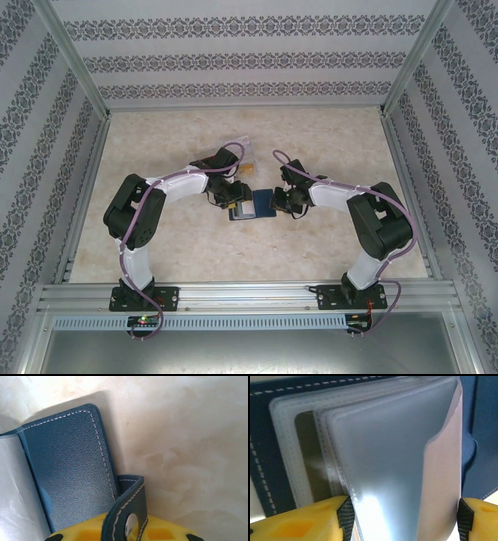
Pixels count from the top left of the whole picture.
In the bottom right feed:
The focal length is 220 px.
Operator: The dark card near (306, 453) closer than 2 centimetres to the fingertips?
Robot: No.
